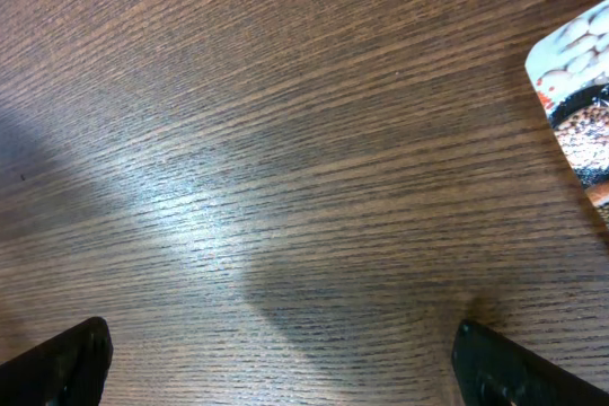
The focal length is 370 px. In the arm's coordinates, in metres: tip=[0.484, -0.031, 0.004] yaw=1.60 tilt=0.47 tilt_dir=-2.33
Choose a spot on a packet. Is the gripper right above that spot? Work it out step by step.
Packet: at (587, 63)
Going straight down, the gripper lands at: (308, 305)
Offset right in the picture: about 0.064 m
Offset up in the picture: about 0.065 m
Picture right, in the arm's axes = (cos(yaw), sin(yaw)) = (cos(1.60), sin(1.60)) = (-0.029, 1.000)
Picture up, in the arm's axes = (-sin(yaw), cos(yaw)) = (-1.000, -0.029)
Move = offset right * picture right + offset up * picture up = 0.064 * (-0.029, 1.000) + 0.065 * (-1.000, -0.029) = (-0.067, 0.062) m
New position = tip + move = (0.484, -0.031) + (-0.067, 0.062) = (0.417, 0.031) m
Distance to move = sqrt((-0.067)^2 + 0.062^2) = 0.091 m
Lined up (within 0.02 m)? 0.091 >= 0.02, so no
